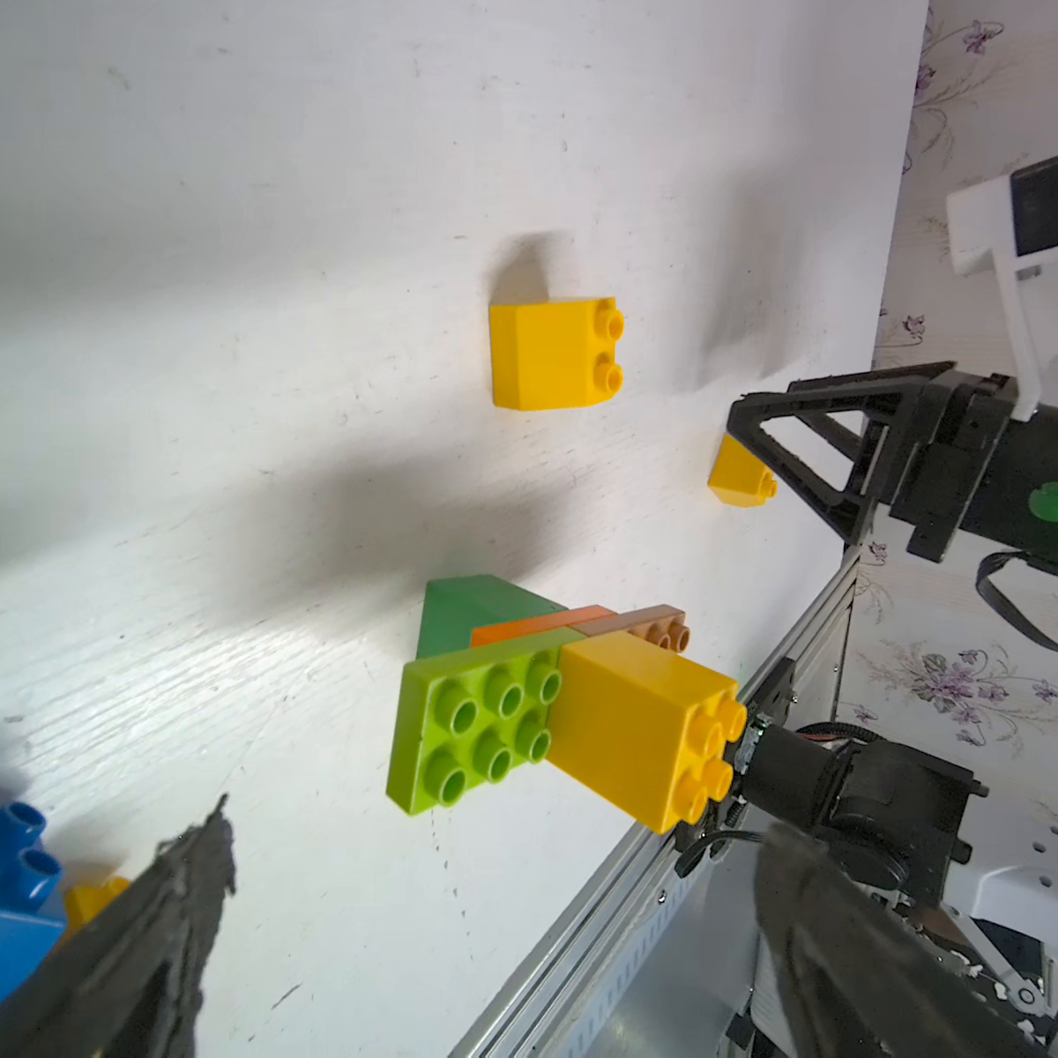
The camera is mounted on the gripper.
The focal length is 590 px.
<question>Could you tell me the width of the loose yellow brick at (554, 354)? Report lengths in cm. Round it.</question>
<answer>4 cm</answer>
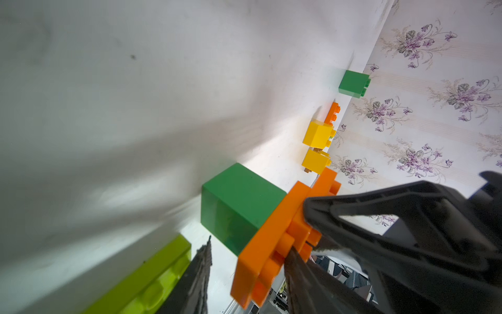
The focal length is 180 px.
<question>Could you tell me the width of the cube at (238, 203)? Report lengths in cm. Round it.</question>
<answer>4 cm</answer>
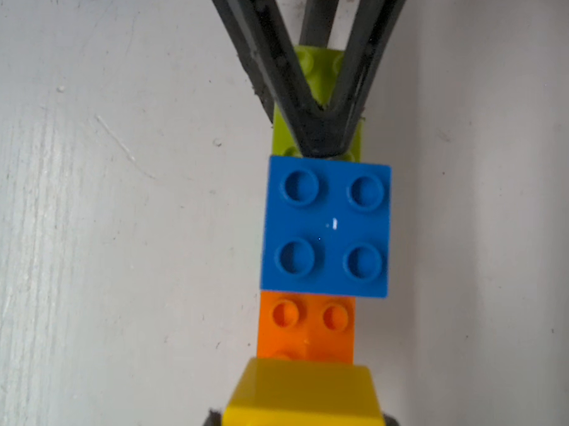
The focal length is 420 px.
<question>Could you tell me the width of the blue square brick at (324, 228)? Report lengths in cm. Round it.</question>
<answer>3 cm</answer>
